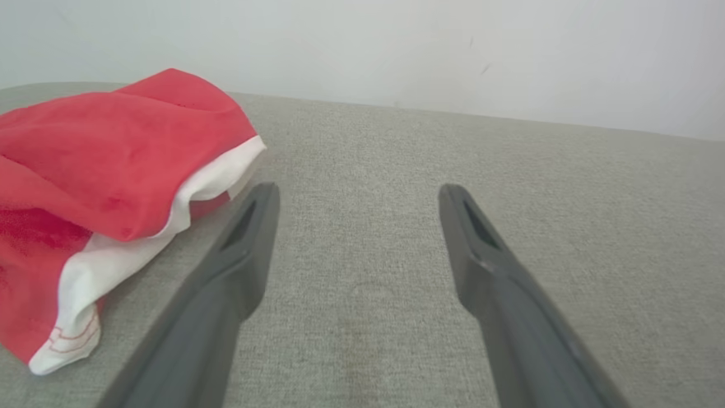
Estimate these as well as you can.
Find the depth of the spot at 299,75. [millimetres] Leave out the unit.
547
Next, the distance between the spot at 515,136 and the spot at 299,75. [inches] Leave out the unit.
12.2
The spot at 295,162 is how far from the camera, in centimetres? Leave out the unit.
28.5
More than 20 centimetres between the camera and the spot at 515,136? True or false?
True.
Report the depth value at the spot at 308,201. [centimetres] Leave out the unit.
25.2
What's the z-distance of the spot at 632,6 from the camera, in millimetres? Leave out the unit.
533
